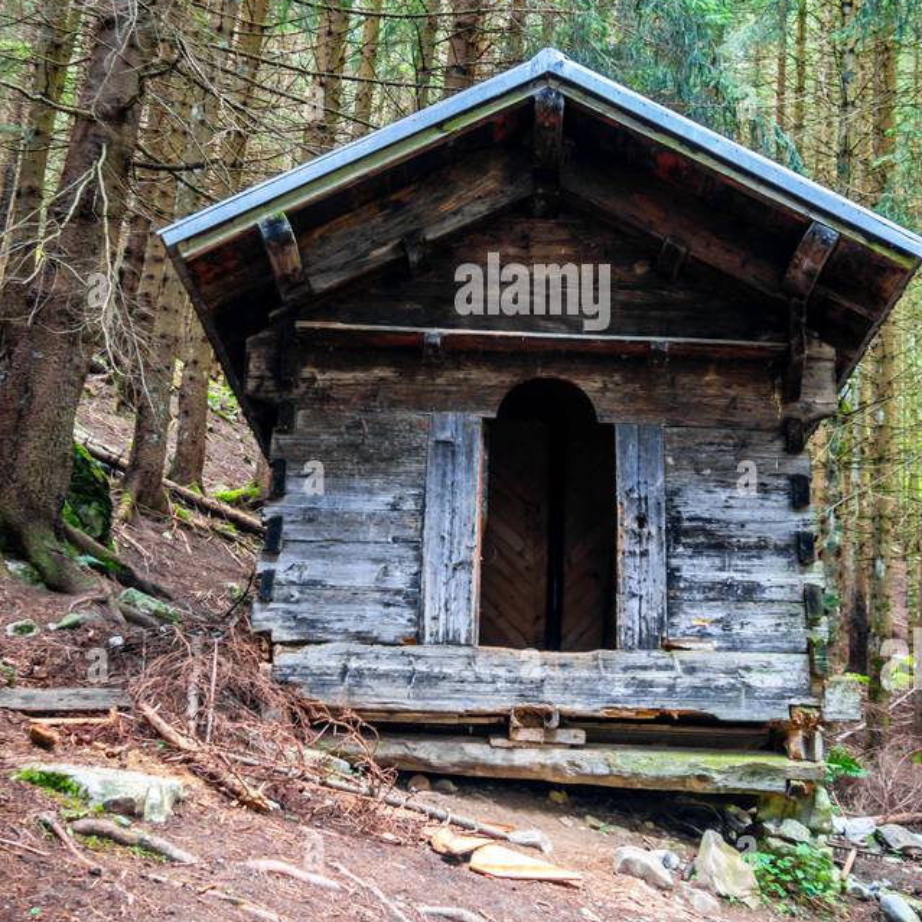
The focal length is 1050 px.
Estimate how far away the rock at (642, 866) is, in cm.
625.4
